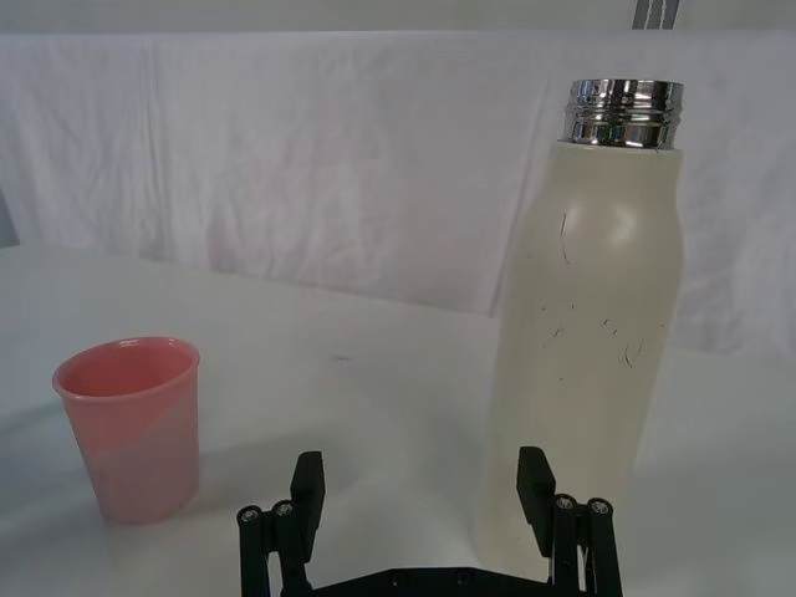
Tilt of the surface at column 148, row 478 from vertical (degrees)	5
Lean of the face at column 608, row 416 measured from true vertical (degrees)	0
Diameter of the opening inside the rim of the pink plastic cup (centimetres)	5.9
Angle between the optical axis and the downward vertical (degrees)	70
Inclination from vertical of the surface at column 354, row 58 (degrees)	4
